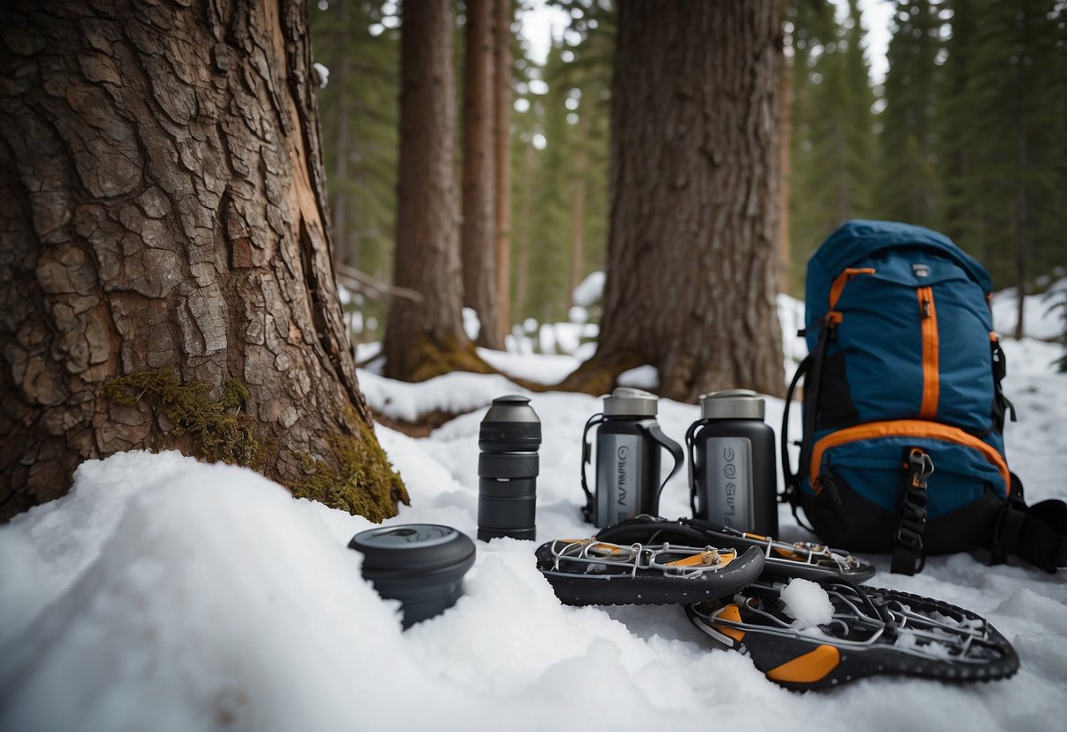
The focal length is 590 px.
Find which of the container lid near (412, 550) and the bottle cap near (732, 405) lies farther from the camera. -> Between the container lid near (412, 550) and the bottle cap near (732, 405), the one lying at greater depth is the bottle cap.
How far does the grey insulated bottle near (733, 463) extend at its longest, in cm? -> A ruler laid along the grey insulated bottle near (733, 463) would read about 23.6 centimetres.
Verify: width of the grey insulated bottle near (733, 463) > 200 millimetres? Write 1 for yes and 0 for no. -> 0
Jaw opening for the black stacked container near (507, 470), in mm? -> The width of the black stacked container near (507, 470) is 91 millimetres.
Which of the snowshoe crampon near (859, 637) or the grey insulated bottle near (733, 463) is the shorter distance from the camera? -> Of the two, the snowshoe crampon near (859, 637) and the grey insulated bottle near (733, 463), the one nearest the camera is the snowshoe crampon.
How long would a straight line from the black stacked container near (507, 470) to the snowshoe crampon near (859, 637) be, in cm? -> distance from the black stacked container near (507, 470) to the snowshoe crampon near (859, 637) is roughly 48.9 centimetres
